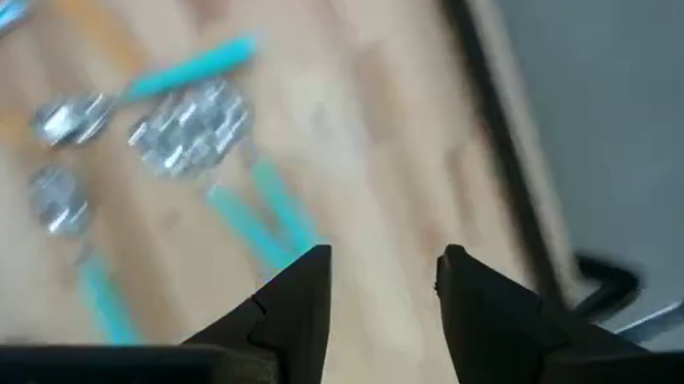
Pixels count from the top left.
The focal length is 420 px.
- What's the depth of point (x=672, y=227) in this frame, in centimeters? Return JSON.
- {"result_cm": 137.5}
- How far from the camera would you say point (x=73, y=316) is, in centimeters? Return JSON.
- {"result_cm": 35.5}
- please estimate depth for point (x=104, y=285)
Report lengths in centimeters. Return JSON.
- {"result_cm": 35.8}
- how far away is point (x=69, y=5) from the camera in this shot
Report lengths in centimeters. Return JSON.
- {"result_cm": 34.5}
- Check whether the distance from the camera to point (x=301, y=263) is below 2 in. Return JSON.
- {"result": false}
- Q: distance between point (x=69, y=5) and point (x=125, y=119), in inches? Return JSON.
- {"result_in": 4.0}
